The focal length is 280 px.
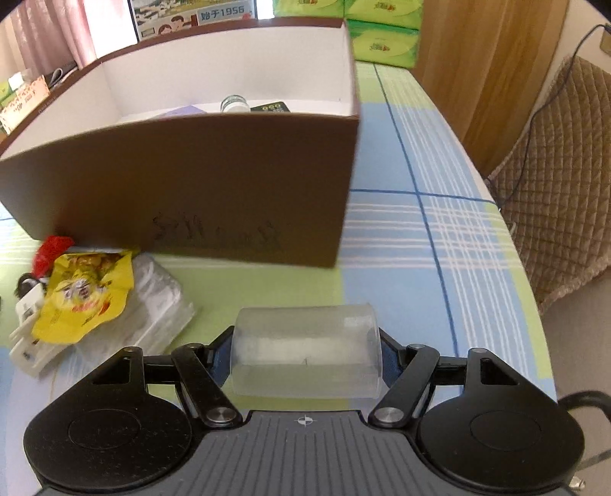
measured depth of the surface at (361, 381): 11.0cm
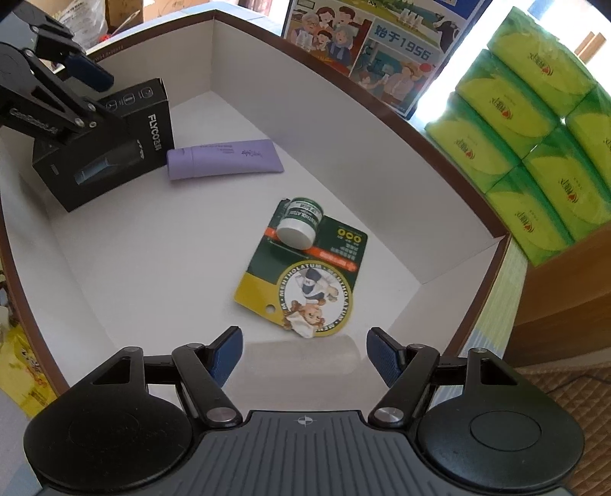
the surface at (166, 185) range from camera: 23.9cm
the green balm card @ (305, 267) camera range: 24.0cm
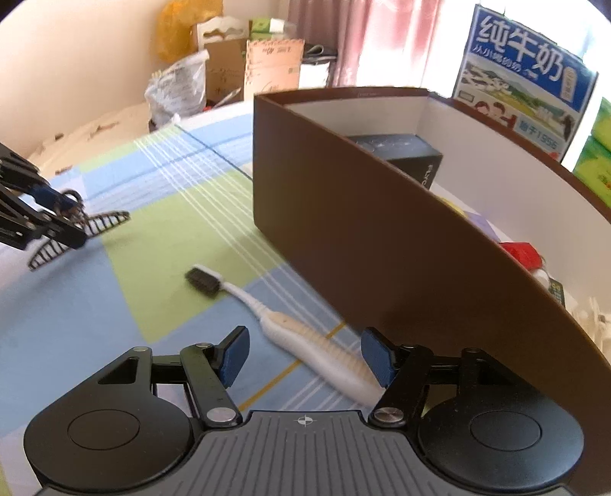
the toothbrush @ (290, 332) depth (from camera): 17.4cm
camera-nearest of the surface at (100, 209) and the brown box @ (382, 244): The brown box @ (382, 244)
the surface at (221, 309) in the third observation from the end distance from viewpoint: 18.5cm
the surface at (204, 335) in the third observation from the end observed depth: 17.5cm
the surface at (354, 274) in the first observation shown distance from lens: 19.8cm
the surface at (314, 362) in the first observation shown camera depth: 11.1cm
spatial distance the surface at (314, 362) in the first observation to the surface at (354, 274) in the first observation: 9.8cm
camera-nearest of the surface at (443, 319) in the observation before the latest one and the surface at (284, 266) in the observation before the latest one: The surface at (443, 319) in the observation before the latest one
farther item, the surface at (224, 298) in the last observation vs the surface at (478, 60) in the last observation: The surface at (478, 60) in the last observation
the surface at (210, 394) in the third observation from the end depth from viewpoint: 6.5cm
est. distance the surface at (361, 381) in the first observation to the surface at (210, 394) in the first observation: 6.7cm
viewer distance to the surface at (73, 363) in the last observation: 14.1cm
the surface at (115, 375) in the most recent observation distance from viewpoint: 6.8cm
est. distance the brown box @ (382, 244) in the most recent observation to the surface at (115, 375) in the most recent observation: 12.2cm
